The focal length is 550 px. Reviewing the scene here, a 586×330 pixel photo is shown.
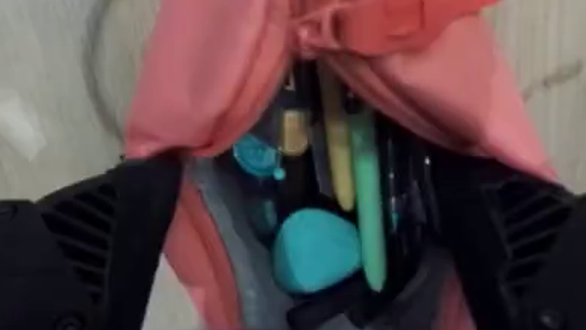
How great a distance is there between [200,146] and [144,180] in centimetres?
2.0

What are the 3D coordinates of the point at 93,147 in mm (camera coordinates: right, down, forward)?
(-95, -8, 265)

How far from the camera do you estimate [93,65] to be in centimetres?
24.5

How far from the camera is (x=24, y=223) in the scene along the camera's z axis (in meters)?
0.135

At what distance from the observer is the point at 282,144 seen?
23.0 centimetres

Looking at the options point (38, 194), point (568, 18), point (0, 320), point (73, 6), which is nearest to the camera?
point (0, 320)

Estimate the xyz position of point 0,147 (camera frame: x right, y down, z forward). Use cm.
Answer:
(-14.1, -0.9, 27.0)

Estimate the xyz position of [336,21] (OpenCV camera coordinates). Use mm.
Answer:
(12, -40, 153)

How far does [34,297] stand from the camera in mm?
117

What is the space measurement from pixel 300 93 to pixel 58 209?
0.345 feet

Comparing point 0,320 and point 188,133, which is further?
point 188,133

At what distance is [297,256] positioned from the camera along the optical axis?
0.242 metres

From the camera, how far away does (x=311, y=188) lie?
23.7cm

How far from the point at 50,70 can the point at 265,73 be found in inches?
5.14

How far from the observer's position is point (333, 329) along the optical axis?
28.4 cm

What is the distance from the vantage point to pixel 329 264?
0.240 metres

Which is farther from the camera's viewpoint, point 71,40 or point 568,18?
point 71,40

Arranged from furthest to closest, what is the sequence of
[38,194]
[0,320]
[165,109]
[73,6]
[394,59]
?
[38,194]
[73,6]
[165,109]
[394,59]
[0,320]

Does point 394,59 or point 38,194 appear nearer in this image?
point 394,59

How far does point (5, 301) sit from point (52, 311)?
0.41 inches

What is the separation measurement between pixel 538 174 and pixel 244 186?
13.3 centimetres

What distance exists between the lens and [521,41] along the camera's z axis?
21.8 cm

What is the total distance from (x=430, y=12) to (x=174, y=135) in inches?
3.31
